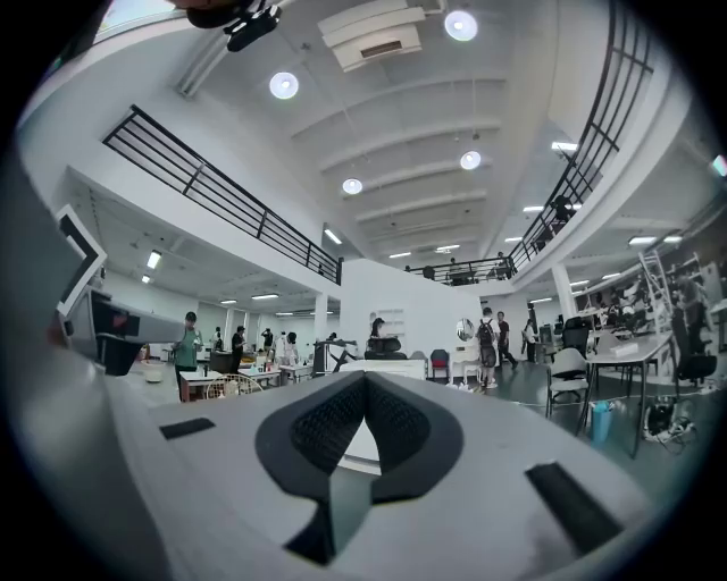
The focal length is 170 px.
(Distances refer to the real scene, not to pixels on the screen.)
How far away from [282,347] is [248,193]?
3.600 meters

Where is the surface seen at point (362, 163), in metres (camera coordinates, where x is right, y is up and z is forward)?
(-0.034, 3.963, 4.914)

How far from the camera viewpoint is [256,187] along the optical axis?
3.108 meters

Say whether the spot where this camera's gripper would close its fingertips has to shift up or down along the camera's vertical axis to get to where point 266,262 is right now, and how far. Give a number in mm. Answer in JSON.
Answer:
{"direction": "up", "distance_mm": 470}

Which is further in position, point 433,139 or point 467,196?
point 467,196

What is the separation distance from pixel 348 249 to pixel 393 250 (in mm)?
2733

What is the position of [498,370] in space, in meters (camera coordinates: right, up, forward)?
(4.065, -2.620, 4.039)

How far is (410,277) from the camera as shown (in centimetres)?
483.0

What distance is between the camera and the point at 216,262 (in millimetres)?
3206

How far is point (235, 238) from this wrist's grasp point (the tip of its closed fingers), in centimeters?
325.1

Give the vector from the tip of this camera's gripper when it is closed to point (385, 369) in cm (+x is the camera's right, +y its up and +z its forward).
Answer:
(11.3, -36.4, 67.1)

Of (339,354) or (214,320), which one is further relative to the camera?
(214,320)

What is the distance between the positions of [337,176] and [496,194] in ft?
19.103

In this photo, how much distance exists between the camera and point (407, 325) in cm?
444.3

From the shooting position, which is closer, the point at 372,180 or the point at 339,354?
the point at 339,354

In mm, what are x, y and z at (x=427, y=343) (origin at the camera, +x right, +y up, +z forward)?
(1665, -1545, 4160)

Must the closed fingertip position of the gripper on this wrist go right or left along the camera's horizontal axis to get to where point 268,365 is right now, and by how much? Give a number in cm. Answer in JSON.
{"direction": "left", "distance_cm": 181.7}

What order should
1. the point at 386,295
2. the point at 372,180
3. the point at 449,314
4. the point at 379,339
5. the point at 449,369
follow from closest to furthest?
the point at 379,339 < the point at 449,369 < the point at 449,314 < the point at 386,295 < the point at 372,180

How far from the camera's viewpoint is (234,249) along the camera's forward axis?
94.03 inches

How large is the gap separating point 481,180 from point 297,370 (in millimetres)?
8481

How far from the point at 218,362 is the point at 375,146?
8.005m

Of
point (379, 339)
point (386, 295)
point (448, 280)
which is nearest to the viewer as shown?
point (379, 339)

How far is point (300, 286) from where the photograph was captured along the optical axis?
13.432 ft

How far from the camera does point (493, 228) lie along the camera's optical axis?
235.32 inches

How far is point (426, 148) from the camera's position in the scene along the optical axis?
4245mm

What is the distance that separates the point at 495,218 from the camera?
5.513m

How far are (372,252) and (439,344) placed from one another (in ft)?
20.760
